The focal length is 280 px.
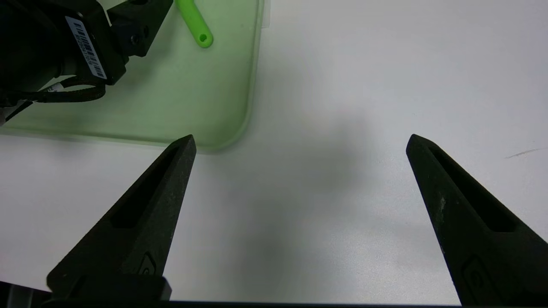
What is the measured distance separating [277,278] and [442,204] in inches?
6.26

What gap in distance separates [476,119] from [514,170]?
0.143 ft

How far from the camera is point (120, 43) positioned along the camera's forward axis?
173 millimetres

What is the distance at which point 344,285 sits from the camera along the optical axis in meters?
0.208

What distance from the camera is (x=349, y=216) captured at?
0.212 meters

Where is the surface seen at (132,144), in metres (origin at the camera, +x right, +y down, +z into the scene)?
(-0.129, -0.010, 0.249)

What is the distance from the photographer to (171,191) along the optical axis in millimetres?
92

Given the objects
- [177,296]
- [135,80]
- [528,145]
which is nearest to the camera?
[528,145]

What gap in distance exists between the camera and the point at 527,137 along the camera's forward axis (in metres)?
0.195

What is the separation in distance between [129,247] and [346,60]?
8.13 inches

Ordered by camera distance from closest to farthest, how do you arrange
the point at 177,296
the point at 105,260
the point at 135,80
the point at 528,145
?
1. the point at 105,260
2. the point at 528,145
3. the point at 177,296
4. the point at 135,80

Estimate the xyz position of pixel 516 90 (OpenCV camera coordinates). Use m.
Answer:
(0.174, -0.047, 0.199)

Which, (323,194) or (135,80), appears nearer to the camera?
(323,194)

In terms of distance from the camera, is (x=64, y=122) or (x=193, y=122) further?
(x=64, y=122)

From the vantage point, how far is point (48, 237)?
25.7 cm

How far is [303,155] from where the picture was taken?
222mm

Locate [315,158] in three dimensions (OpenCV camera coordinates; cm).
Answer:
(3.1, 0.2, 22.0)

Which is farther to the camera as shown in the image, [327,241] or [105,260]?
[327,241]

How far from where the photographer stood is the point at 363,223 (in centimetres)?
21.0

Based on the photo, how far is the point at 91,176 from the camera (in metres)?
0.254

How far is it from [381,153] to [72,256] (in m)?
0.197

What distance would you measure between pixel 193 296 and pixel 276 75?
0.196 metres

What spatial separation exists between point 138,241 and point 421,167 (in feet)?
0.325
